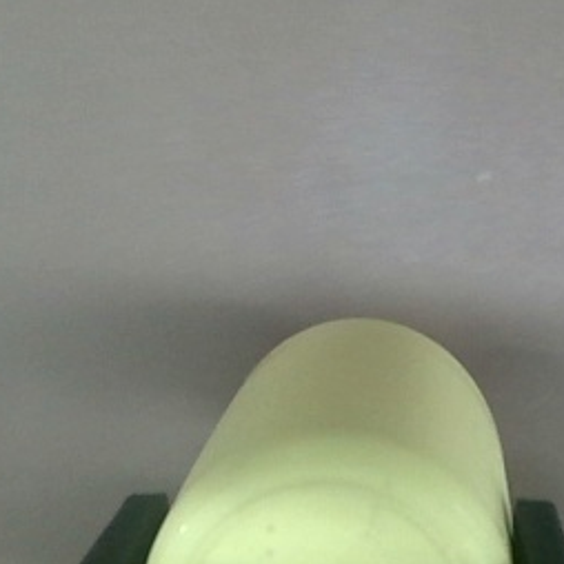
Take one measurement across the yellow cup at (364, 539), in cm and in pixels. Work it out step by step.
Real size ≈ 5.3 cm
Endpoints: (158, 539), (507, 539)
Size in pixels = 507 - 158 = 349 px
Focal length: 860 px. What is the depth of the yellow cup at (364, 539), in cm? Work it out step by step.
Depth = focal length × real size / size in pixels = 860 × 5.3 / 349 = 13.1 cm
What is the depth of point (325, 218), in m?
0.246
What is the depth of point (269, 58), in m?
0.249
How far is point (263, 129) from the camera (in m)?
0.248
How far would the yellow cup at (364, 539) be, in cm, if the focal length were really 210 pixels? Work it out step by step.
Depth = focal length × real size / size in pixels = 210 × 5.3 / 349 = 3.2 cm
